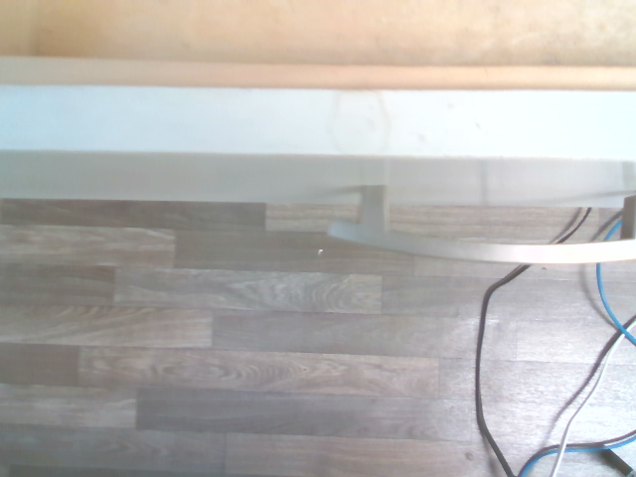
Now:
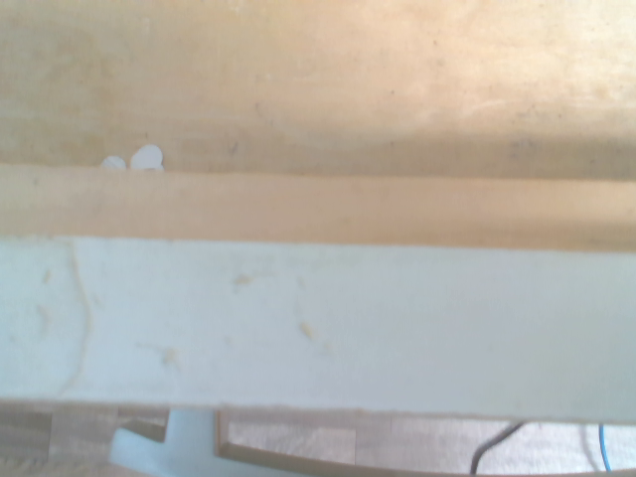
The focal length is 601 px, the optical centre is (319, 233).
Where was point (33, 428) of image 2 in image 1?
[98, 279]
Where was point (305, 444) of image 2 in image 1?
[338, 288]
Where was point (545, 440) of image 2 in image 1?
[548, 280]
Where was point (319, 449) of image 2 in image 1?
[350, 292]
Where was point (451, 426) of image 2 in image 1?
[466, 270]
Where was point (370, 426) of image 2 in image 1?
[394, 272]
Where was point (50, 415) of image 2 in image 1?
[113, 268]
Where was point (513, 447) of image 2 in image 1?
[520, 286]
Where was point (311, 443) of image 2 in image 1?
[343, 287]
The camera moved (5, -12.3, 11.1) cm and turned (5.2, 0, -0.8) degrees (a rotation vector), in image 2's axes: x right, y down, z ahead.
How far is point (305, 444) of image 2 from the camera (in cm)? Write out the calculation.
In image 1: (338, 288)
Lens distortion: small
With the camera's turn undone = (338, 288) rotated by (-5.2, 0, 0.8) degrees = (337, 344)
Parallax in y = 344 - 444 = -100 px
Pixels from centre = 344 - 233 = 111 px
Depth = (focal length * move down - pixels from centre * move ahead) / parallax = (601 * (-12.3) - 111 * 11.1) / (-100) = (-7392.3 - 1232.1) / (-100) = -8624.4 / (-100) = 86.2 cm
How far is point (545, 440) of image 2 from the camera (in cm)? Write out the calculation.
In image 1: (548, 280)
Lens distortion: small
With the camera's turn undone = (548, 280) rotated by (-5.2, 0, 0.8) degrees = (550, 339)
Parallax in y = 339 - 440 = -101 px
Pixels from centre = 339 - 233 = 106 px
Depth = (focal length * move down - pixels from centre * move ahead) / parallax = (601 * (-12.3) - 106 * 11.1) / (-101) = (-7392.3 - 1176.6) / (-101) = -8568.9 / (-101) = 84.8 cm
